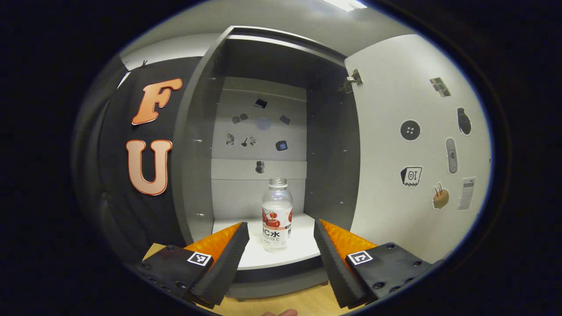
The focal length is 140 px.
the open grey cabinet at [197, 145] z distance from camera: 23.9 cm.
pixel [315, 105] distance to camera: 50.1 cm.
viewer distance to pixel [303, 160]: 55.7 cm.
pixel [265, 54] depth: 28.9 cm.
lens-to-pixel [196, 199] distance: 22.1 cm.
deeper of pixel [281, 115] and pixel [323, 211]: Pixel [281, 115].
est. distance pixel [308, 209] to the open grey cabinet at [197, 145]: 45.7 cm.
